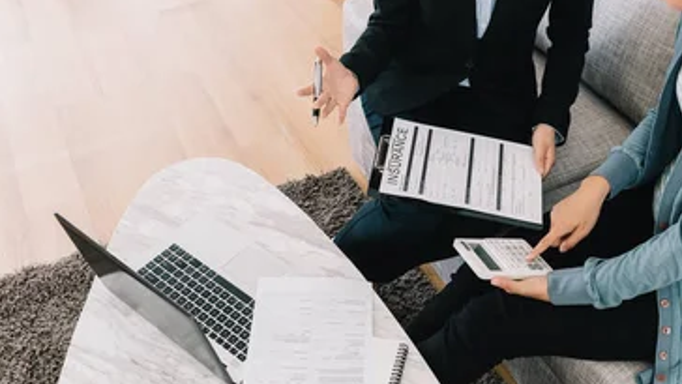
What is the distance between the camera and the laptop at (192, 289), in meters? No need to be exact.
~1.82 m
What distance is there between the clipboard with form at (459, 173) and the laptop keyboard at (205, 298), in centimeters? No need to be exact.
~51 cm
